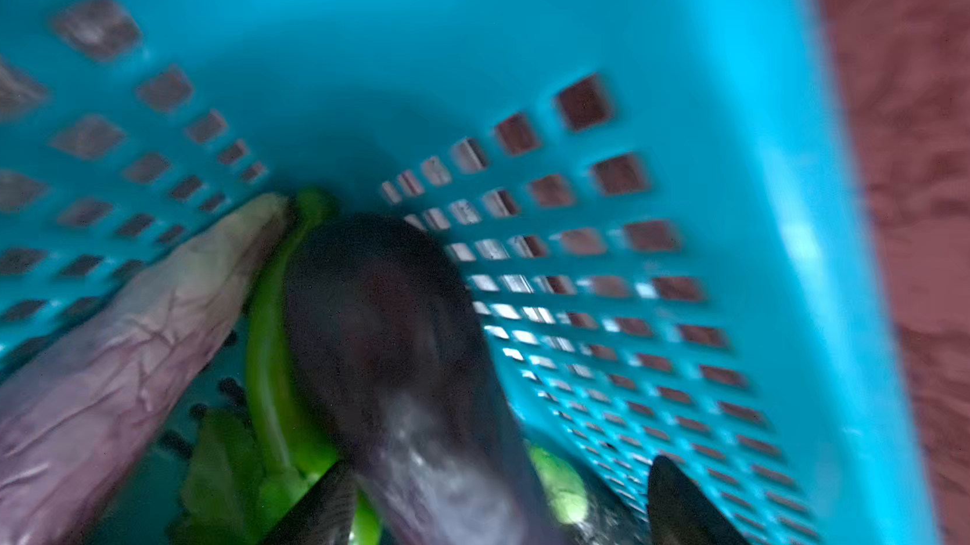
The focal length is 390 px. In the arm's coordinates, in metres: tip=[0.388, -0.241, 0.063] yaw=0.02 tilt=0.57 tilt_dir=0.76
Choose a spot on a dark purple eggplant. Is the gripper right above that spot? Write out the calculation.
Dark purple eggplant: at (400, 388)
Where the gripper would land: (484, 473)
Gap right in the picture ≈ -0.020 m
Gap up in the picture ≈ 0.022 m
Picture right, in the arm's axes = (cos(yaw), sin(yaw)) = (cos(0.02), sin(0.02)) = (1.000, 0.020)
Picture up, in the arm's axes = (-sin(yaw), cos(yaw)) = (-0.020, 1.000)
Move = gap right × picture right + gap up × picture up = -0.020 × (1.000, 0.020) + 0.022 × (-0.020, 1.000) = (-0.020, 0.022) m
Goal = tip + move = (0.388, -0.241) + (-0.020, 0.022) = (0.368, -0.219) m
Length of the move = √((-0.020)² + 0.022²) = 0.030 m
Lined up (within 0.02 m)? 0.030 ≥ 0.02, so no
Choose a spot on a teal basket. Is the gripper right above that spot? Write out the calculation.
Teal basket: at (563, 90)
Where the gripper would land: (484, 473)
Gap right in the picture ≈ -0.005 m, after correcting for the viewing angle (in raw pixels, the point is right of the landing spot)
Gap up in the picture ≈ 0.075 m
Picture right, in the arm's axes = (cos(yaw), sin(yaw)) = (cos(0.02), sin(0.02)) = (1.000, 0.020)
Picture up, in the arm's axes = (-sin(yaw), cos(yaw)) = (-0.020, 1.000)
Move = gap right × picture right + gap up × picture up = -0.005 × (1.000, 0.020) + 0.075 × (-0.020, 1.000) = (-0.007, 0.075) m
Goal = tip + move = (0.388, -0.241) + (-0.007, 0.075) = (0.381, -0.166) m
Length of the move = √((-0.007)² + 0.075²) = 0.075 m
Lined up (within 0.02 m)? 0.075 ≥ 0.02, so no
